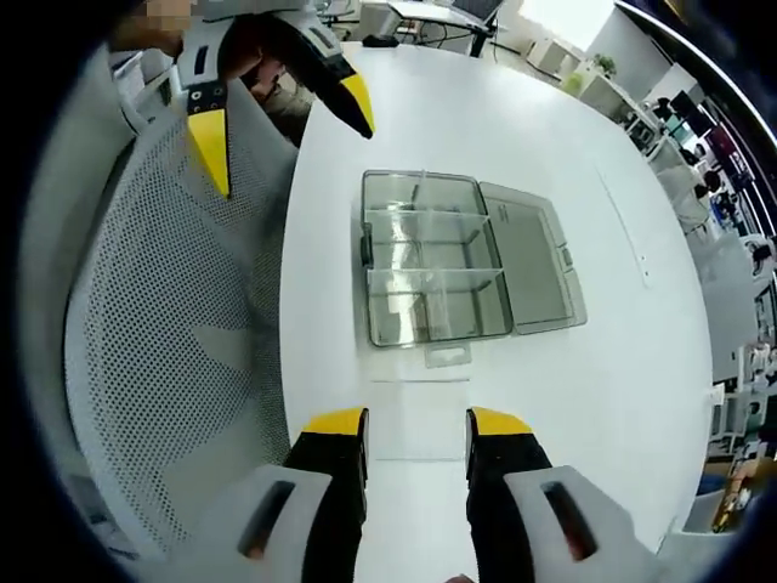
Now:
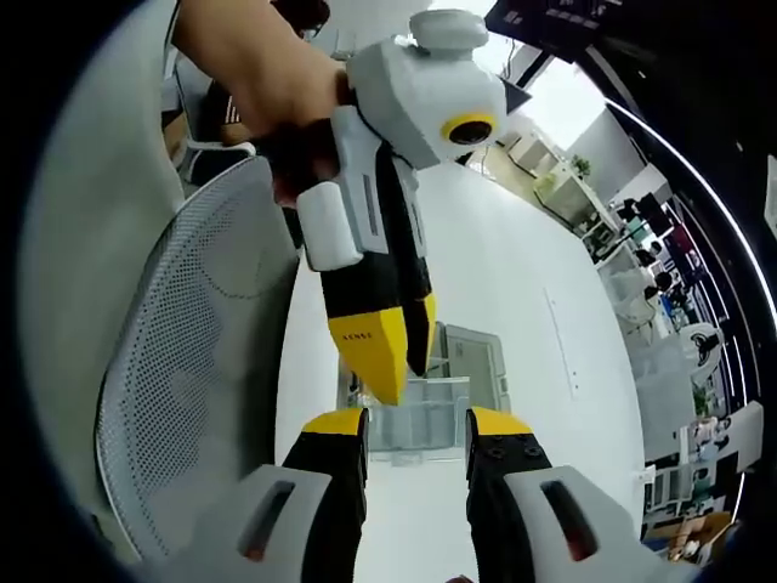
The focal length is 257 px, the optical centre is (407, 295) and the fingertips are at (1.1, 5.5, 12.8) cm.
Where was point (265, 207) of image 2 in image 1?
[241, 108]
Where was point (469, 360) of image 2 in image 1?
[518, 226]
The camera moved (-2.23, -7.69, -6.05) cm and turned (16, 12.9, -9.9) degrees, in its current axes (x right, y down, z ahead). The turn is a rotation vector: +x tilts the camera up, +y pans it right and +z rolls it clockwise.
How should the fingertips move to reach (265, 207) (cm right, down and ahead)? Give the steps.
Match in image 1: (241, 108)
Lens distortion: too large to triangulate
Depth by eye: about 24.1 cm
Right of the camera: about -15.8 cm
Down from the camera: about -9.8 cm
From the fingertips = (right, down, depth) - fingertips = (-15.8, -9.8, 24.1) - (1.1, 5.5, 12.8) = (-16.9, -15.3, 11.3) cm
Is that point where the fingertips would close? no
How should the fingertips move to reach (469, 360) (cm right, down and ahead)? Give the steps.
Match in image 1: (518, 226)
Lens distortion: too large to triangulate
Depth by eye: about 35.9 cm
Right of the camera: about 9.0 cm
Down from the camera: about 9.5 cm
From the fingertips = (right, down, depth) - fingertips = (9.0, 9.5, 35.9) - (1.1, 5.5, 12.8) = (7.9, 4.0, 23.1) cm
Is that point where the fingertips would close? no
